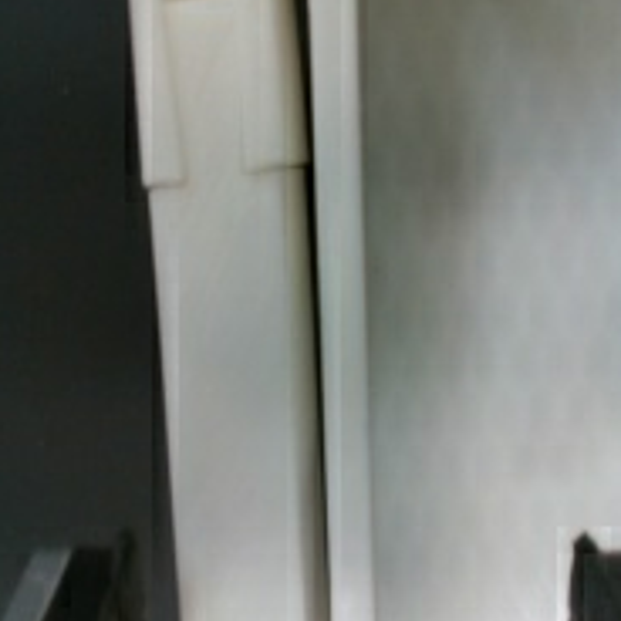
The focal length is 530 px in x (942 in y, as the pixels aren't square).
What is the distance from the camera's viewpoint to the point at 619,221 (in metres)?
0.097

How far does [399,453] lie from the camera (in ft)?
0.345

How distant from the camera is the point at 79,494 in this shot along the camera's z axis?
11.7cm

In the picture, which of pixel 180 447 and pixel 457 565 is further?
pixel 457 565

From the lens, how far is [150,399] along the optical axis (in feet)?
0.369

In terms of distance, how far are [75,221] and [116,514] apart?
0.118 feet

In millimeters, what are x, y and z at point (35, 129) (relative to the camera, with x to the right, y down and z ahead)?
(-56, -21, 111)

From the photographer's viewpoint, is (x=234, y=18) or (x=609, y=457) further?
(x=609, y=457)

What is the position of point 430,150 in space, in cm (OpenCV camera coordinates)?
(2.2, -1.7, 9.9)

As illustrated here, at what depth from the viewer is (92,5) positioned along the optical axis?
0.351 ft

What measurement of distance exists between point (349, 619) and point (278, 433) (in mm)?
19

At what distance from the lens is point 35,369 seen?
0.115 m

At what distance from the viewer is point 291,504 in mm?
83

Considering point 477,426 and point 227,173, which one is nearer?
point 227,173

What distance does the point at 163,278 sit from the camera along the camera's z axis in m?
0.082

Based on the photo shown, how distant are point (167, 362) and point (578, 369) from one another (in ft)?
0.245

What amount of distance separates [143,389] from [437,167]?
6.5cm

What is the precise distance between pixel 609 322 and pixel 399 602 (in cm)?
5.0

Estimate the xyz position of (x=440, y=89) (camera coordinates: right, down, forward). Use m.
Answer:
(0.024, -0.023, 0.098)

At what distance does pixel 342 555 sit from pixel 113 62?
0.234 feet

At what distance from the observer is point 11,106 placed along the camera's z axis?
4.37 inches
